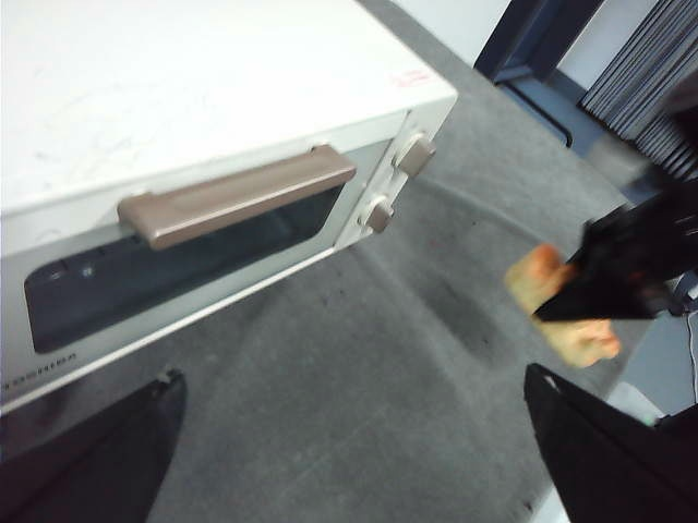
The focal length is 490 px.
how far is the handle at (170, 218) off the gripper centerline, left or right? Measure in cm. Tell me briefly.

It's 8.5 centimetres to the left.

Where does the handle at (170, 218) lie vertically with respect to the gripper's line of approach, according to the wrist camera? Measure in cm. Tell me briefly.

About 1.1 centimetres up.

